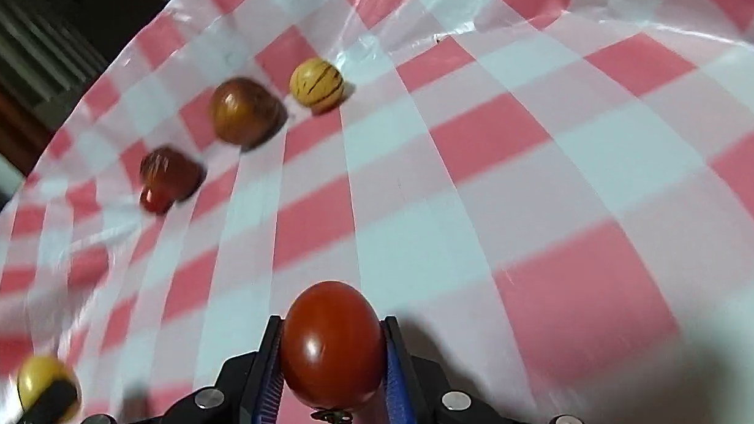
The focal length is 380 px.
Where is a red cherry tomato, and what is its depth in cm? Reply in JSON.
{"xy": [331, 350], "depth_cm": 10.0}
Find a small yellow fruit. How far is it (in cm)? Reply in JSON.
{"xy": [317, 82], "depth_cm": 29.6}
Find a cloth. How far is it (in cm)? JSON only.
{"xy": [562, 170], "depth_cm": 14.6}
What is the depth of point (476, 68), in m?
0.230
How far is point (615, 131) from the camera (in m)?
0.137
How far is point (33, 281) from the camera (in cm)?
37.4
